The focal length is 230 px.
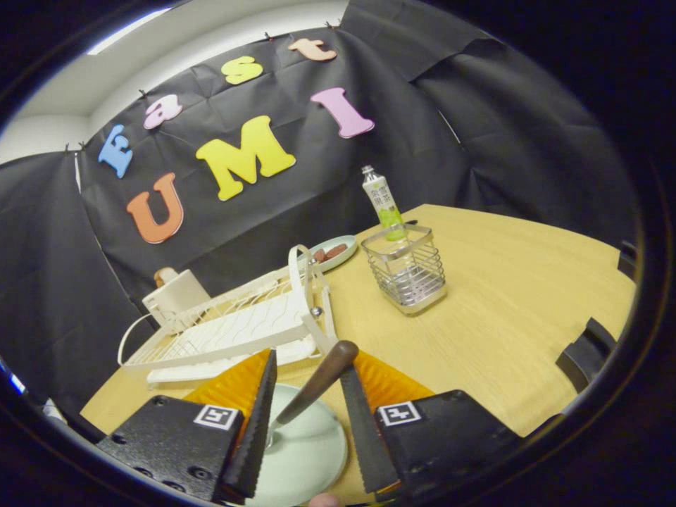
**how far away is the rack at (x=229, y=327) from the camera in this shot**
Approx. 42.8 cm

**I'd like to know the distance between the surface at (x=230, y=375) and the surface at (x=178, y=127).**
Approx. 115.3 cm

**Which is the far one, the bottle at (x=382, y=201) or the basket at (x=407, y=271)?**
The bottle

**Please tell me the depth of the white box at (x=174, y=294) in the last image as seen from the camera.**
Approx. 53.0 cm

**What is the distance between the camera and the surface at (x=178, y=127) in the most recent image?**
Approx. 68.1 cm

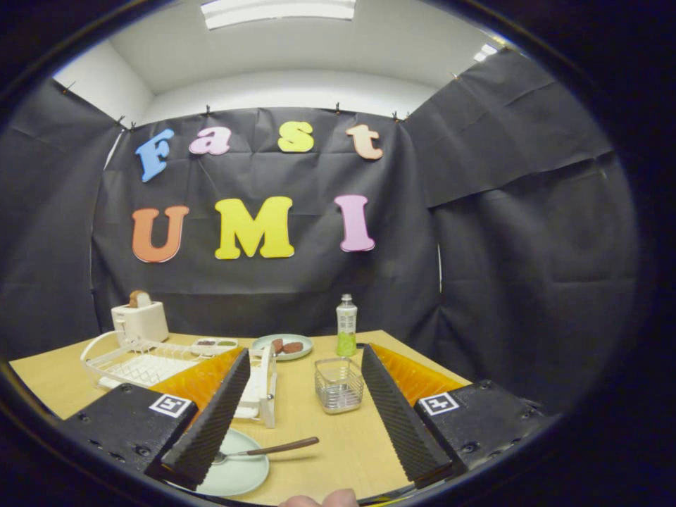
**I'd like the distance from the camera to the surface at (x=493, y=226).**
Approx. 74.2 cm

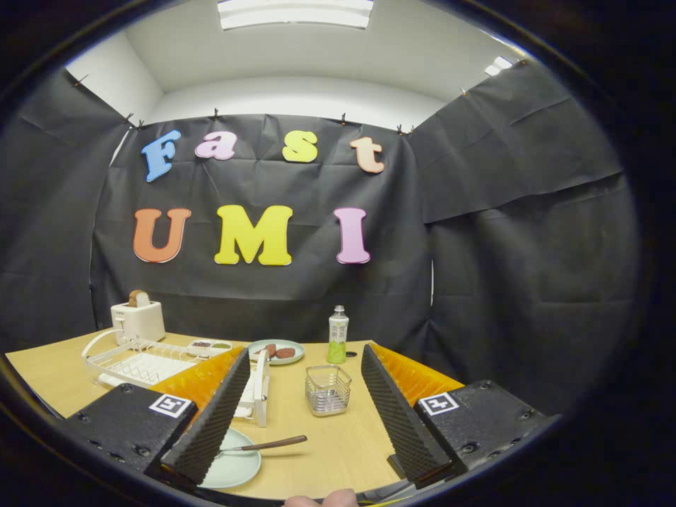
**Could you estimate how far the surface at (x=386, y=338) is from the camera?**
Approx. 103.6 cm

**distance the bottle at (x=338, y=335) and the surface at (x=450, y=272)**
Approx. 66.8 cm

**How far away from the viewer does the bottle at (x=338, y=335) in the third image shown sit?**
Approx. 65.4 cm

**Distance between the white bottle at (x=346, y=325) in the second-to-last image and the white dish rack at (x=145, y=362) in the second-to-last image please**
Approx. 60.5 cm

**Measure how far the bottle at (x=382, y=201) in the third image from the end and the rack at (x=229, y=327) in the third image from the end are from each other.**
Approx. 49.3 cm

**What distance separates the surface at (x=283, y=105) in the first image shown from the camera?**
Approx. 73.9 cm

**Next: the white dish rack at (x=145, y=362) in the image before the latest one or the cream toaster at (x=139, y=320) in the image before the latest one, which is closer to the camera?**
The white dish rack

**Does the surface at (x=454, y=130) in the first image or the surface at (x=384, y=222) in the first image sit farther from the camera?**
The surface at (x=454, y=130) in the first image

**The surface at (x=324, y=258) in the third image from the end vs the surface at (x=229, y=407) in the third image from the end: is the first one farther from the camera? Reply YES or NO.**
YES

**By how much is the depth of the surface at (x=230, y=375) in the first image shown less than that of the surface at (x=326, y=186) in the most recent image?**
101.5 cm

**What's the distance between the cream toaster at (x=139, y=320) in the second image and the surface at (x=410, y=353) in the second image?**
Approx. 84.8 cm

